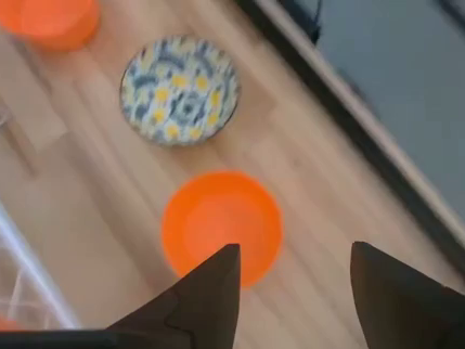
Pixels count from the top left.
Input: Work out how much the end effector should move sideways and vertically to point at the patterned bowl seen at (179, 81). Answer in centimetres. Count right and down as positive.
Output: [-10.9, -3.9]
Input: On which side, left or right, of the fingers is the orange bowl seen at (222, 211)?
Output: left
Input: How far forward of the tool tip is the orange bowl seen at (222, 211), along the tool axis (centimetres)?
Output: 26.2
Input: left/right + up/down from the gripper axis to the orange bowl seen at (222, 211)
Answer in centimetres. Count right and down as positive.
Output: [-5.8, 9.5]
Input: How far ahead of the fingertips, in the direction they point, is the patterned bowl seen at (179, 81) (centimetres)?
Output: 32.8
